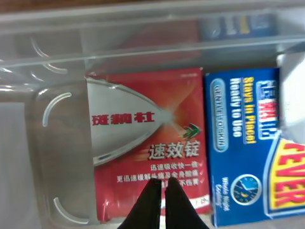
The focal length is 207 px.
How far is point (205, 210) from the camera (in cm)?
12.5
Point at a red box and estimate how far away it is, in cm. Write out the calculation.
Location: (138, 127)
Edge pixels: (91, 149), (204, 140)
Size in pixels = √((204 - 91)² + (149 - 140)²) = 113 px
Real size ≈ 6.6 cm
Depth = focal length · real size / size in pixels = 207 · 6.6 / 113 = 12.1 cm
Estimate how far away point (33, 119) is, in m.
0.151
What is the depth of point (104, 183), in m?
0.119
